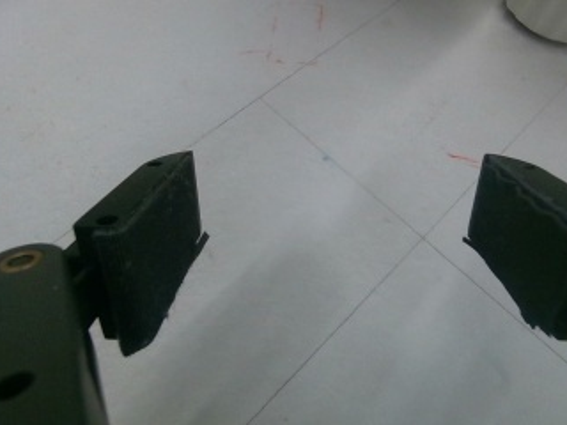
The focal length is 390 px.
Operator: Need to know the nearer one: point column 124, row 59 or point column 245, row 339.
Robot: point column 245, row 339
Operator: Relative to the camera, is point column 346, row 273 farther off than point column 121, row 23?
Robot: No
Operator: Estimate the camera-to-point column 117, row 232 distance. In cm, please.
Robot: 7.2
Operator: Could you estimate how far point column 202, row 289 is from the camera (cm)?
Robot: 13.6
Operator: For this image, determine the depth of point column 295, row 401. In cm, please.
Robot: 11.9
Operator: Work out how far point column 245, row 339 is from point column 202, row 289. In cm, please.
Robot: 2.3
